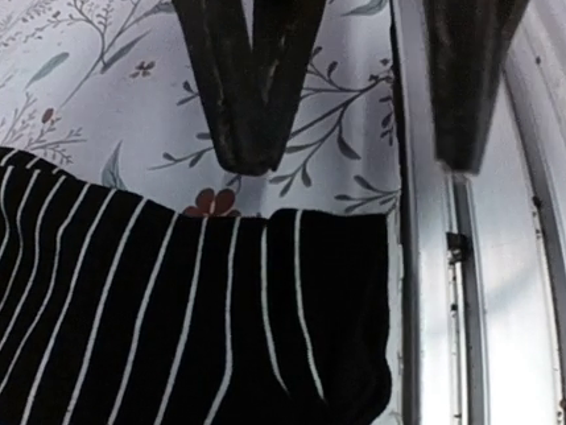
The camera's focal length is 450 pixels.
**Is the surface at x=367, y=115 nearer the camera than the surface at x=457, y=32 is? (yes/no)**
No

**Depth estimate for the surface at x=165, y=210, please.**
5.3in

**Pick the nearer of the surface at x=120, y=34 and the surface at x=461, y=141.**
The surface at x=461, y=141

